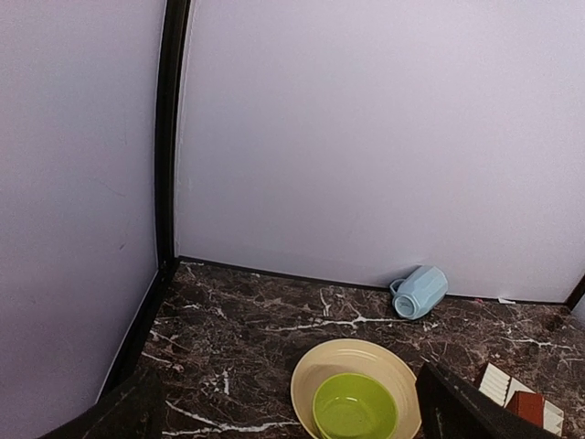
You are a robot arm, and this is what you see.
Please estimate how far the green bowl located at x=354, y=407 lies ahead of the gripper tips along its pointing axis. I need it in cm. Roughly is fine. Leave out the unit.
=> 17
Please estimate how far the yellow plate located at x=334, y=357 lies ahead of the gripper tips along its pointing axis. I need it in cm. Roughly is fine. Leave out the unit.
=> 26
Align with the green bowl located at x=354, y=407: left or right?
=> right
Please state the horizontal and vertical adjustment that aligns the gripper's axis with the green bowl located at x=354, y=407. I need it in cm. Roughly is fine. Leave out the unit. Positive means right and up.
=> (9, -29)
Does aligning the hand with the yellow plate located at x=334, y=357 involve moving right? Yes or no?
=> yes
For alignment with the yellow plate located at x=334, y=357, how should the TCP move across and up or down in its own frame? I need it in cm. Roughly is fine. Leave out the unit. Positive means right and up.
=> (7, -29)
